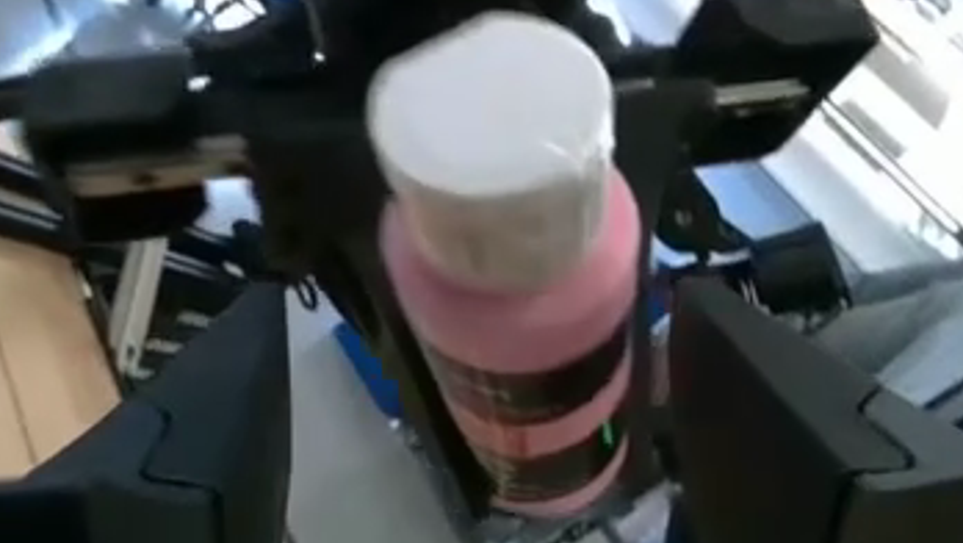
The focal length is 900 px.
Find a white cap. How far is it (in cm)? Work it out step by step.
Position in the image: (496, 98)
Edge pixels: (451, 30), (566, 273)
Size in pixels = √((566 − 451)² + (273 − 30)²) = 269 px
Actual size ≈ 3.0 cm
Depth = focal length × actual size ÷ size in pixels = 900 × 3.0 ÷ 269 = 10.0 cm
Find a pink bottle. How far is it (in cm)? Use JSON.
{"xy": [507, 220], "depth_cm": 9.3}
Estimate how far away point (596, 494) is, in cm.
15.6
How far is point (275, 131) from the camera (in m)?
0.17
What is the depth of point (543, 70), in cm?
9.7
